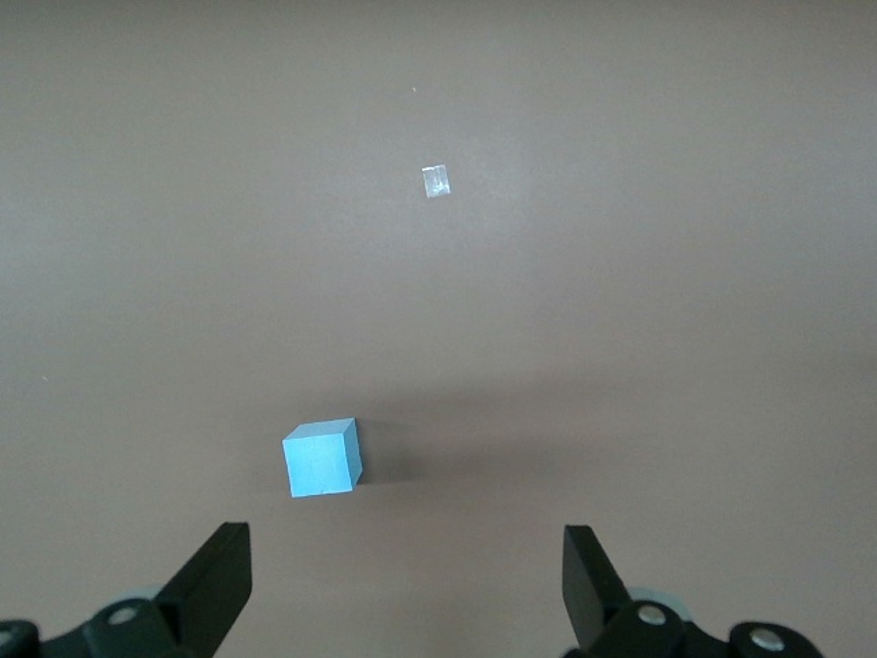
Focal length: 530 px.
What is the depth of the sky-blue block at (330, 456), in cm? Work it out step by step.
True size ≈ 7.4 cm
Opposite edges: (286, 462), (360, 453)
Size in the image = sqrt((360 - 286)^2 + (462 - 453)^2) = 75 px
Distance = focal length * true size / size in the image = 530 * 7.4 / 75 = 52.3 cm
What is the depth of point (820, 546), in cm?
57.7
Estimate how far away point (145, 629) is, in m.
0.099
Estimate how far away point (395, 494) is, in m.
0.583
